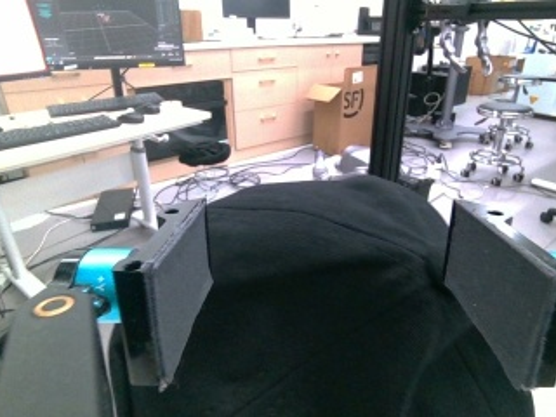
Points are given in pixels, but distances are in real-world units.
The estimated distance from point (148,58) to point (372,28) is 2.8 meters.
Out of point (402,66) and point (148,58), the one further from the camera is point (148,58).
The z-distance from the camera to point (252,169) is 2.7 meters.
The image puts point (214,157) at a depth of 1.7 meters.
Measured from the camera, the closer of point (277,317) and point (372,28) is point (277,317).
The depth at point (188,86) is 2.5 meters.
